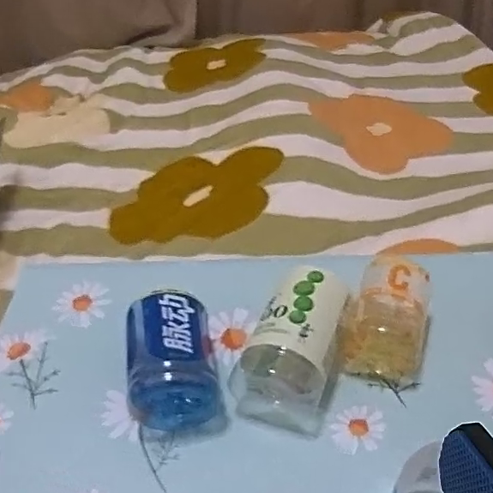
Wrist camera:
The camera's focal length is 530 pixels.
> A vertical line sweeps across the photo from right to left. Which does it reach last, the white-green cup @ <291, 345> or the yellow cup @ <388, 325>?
The white-green cup
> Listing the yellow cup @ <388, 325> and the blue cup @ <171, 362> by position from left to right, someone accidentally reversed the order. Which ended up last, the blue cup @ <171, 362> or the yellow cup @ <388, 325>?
The blue cup
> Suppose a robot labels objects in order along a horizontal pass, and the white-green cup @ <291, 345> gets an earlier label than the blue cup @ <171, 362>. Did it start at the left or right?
Right
